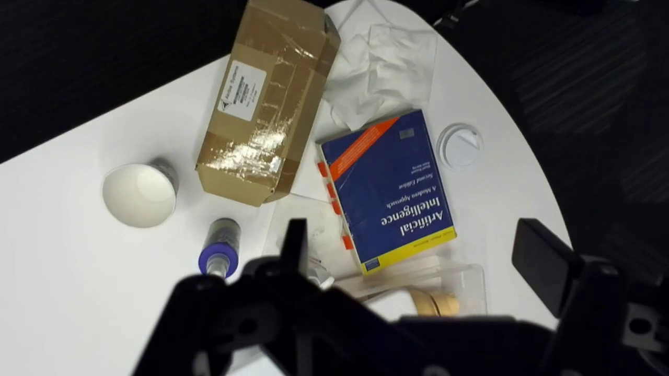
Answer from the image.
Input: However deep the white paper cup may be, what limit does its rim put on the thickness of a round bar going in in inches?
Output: 3
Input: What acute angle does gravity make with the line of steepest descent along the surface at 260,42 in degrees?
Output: 82
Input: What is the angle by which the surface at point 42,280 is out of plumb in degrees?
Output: 90
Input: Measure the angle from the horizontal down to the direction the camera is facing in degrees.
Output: 74
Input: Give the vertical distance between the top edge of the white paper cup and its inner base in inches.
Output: 4
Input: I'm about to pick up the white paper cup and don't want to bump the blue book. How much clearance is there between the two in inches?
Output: 8
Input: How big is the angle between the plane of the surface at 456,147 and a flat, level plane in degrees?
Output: 1
